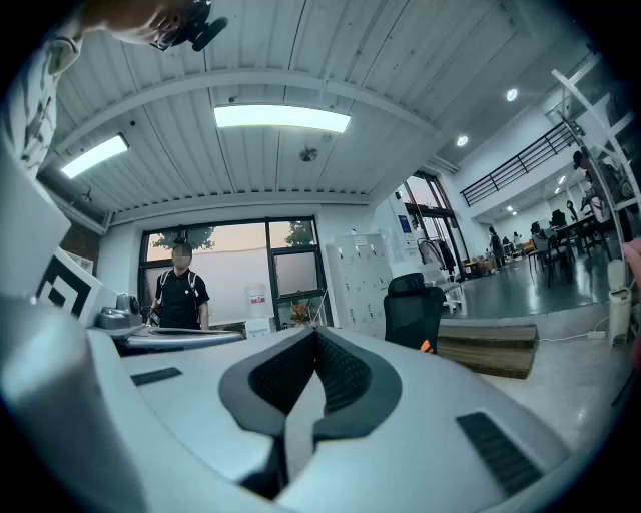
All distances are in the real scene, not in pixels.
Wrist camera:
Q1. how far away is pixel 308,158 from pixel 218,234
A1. It comes to 2.11 meters.

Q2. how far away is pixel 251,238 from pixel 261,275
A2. It comes to 0.69 meters.

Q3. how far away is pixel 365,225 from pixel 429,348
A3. It comes to 2.60 meters.

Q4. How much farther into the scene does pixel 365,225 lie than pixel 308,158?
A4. By about 1.49 meters.

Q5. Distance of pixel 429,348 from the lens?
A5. About 0.63 meters.

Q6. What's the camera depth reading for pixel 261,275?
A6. I'd estimate 2.48 meters.

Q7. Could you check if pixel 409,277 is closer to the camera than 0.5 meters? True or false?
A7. False.

